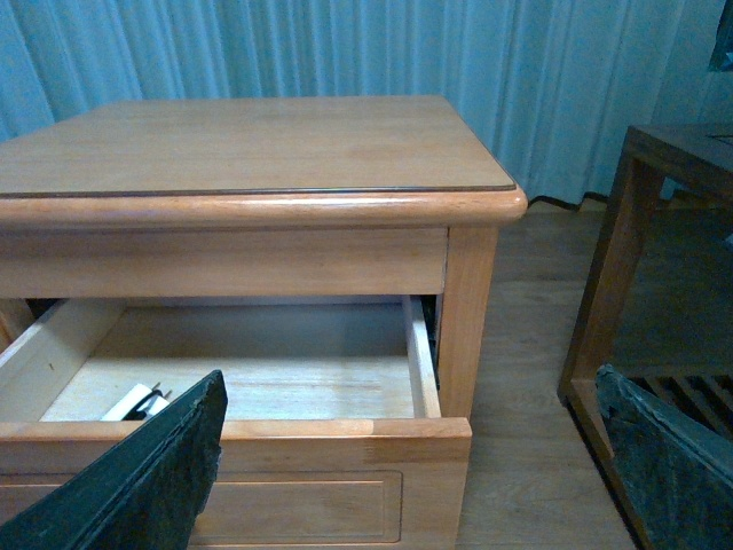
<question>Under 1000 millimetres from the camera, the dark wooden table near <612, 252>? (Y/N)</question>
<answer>Y</answer>
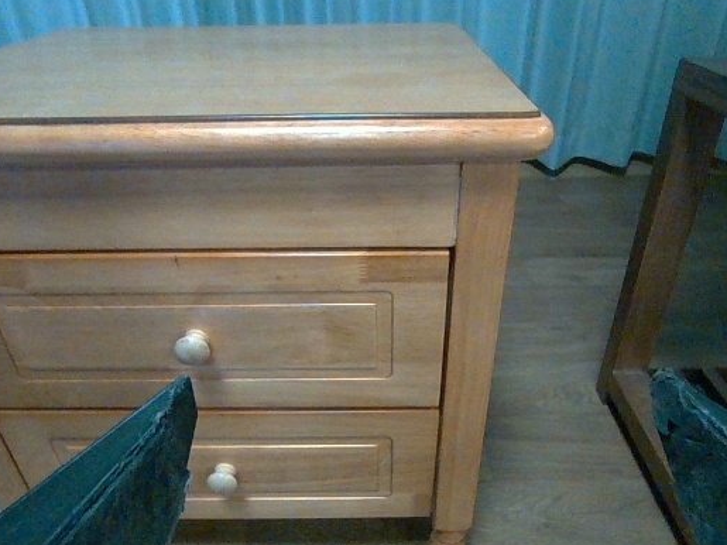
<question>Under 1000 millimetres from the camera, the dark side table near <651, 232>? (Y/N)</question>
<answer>Y</answer>
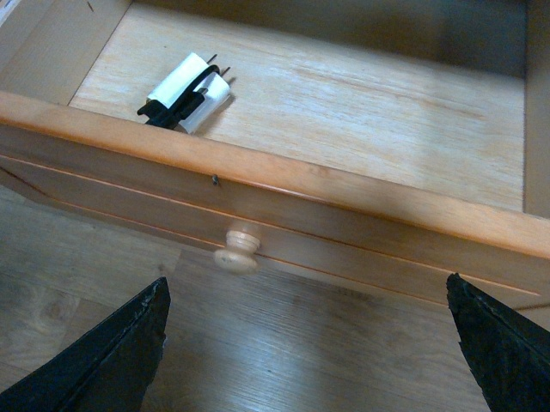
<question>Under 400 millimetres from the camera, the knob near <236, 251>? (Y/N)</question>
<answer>Y</answer>
